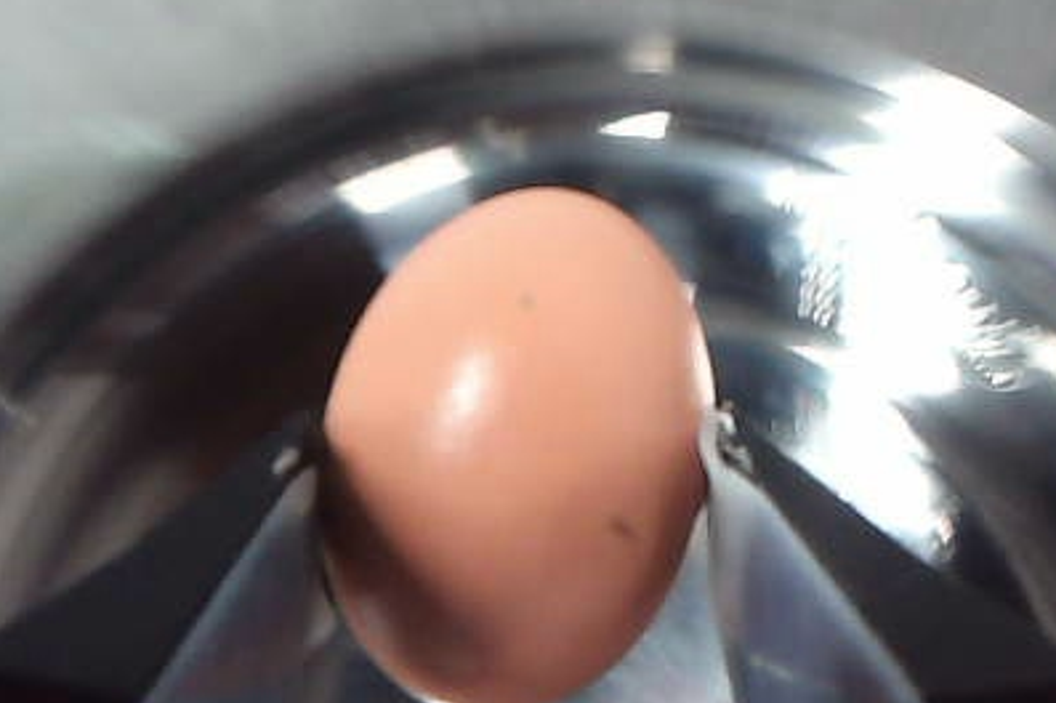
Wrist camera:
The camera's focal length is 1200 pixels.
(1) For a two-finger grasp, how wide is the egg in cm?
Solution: 4.0 cm
